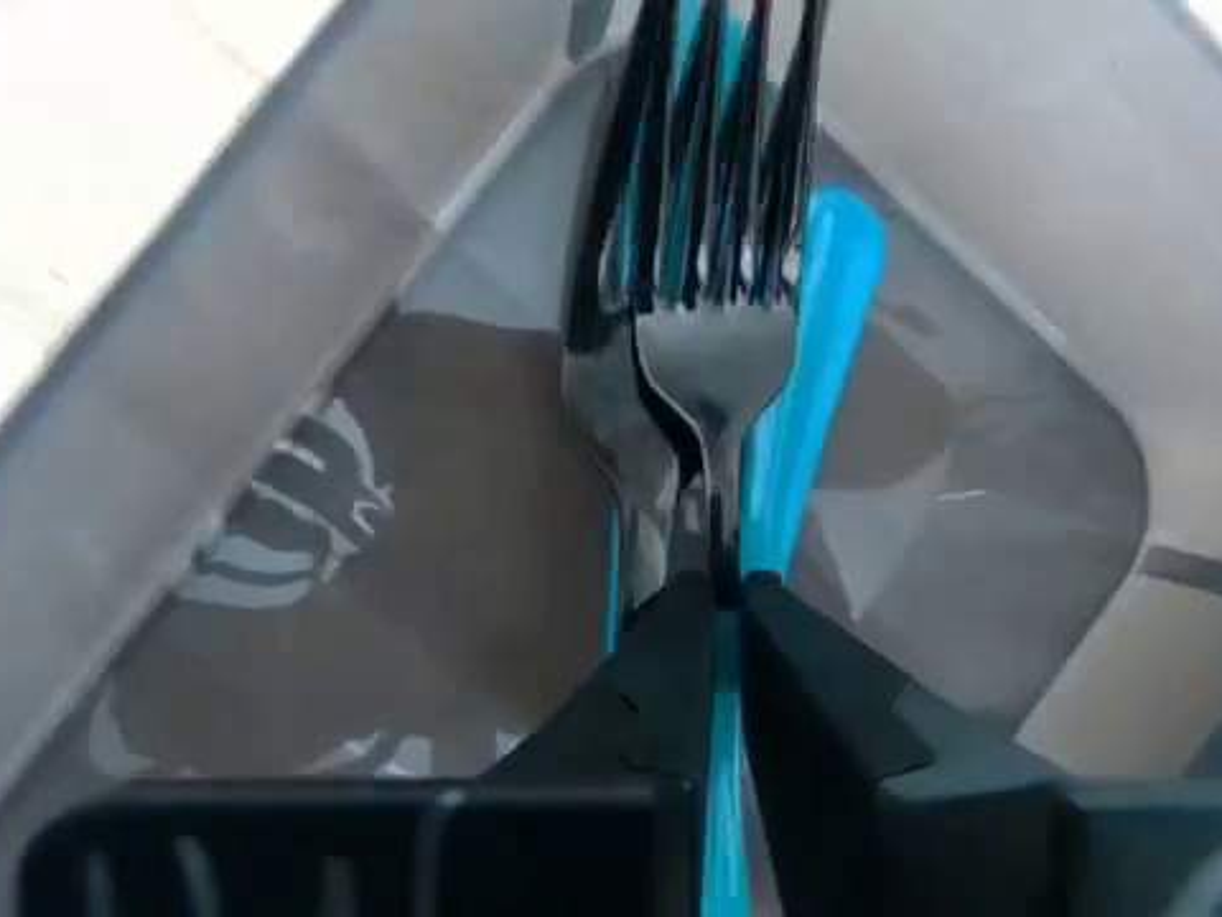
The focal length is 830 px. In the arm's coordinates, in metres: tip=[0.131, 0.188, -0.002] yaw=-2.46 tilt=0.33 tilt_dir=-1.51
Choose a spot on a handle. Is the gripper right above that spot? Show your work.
Handle: at (716, 566)
Going straight down, the gripper lands at: (701, 576)
Error right in the picture ≈ -0.003 m
Error up in the picture ≈ 0.006 m
Picture right, in the arm's axes = (cos(yaw), sin(yaw)) = (cos(-2.46), sin(-2.46)) = (-0.777, -0.630)
Picture up, in the arm's axes = (-sin(yaw), cos(yaw)) = (0.630, -0.777)
Move = error right * picture right + error up * picture up = -0.003 * (-0.777, -0.630) + 0.006 * (0.630, -0.777) = (0.006, -0.003) m
Target = tip + move = (0.131, 0.188) + (0.006, -0.003) = (0.137, 0.185) m
Length of the move = sqrt(0.006^2 + (-0.003)^2) = 0.007 m
Lined up (within 0.02 m)? 0.007 < 0.02, so yes
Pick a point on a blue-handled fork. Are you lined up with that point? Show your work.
Blue-handled fork: at (724, 306)
Going straight down, the gripper lands at: (701, 576)
Error right in the picture ≈ -0.002 m
Error up in the picture ≈ 0.039 m
Picture right, in the arm's axes = (cos(yaw), sin(yaw)) = (cos(-2.46), sin(-2.46)) = (-0.777, -0.630)
Picture up, in the arm's axes = (-sin(yaw), cos(yaw)) = (0.630, -0.777)
Move = error right * picture right + error up * picture up = -0.002 * (-0.777, -0.630) + 0.039 * (0.630, -0.777) = (0.026, -0.029) m
Target = tip + move = (0.131, 0.188) + (0.026, -0.029) = (0.157, 0.159) m
Length of the move = sqrt(0.026^2 + (-0.029)^2) = 0.039 m
Lined up (within 0.02 m)? 0.039 >= 0.02, so no
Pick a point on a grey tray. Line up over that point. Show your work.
Grey tray: at (357, 334)
Going straight down, the gripper lands at: (701, 576)
Error right in the picture ≈ -0.049 m
Error up in the picture ≈ 0.036 m
Picture right, in the arm's axes = (cos(yaw), sin(yaw)) = (cos(-2.46), sin(-2.46)) = (-0.777, -0.630)
Picture up, in the arm's axes = (-sin(yaw), cos(yaw)) = (0.630, -0.777)
Move = error right * picture right + error up * picture up = -0.049 * (-0.777, -0.630) + 0.036 * (0.630, -0.777) = (0.061, 0.003) m
Target = tip + move = (0.131, 0.188) + (0.061, 0.003) = (0.192, 0.191) m
Length of the move = sqrt(0.061^2 + 0.003^2) = 0.061 m
Lined up to begin with (within 0.02 m)? 0.061 >= 0.02, so no
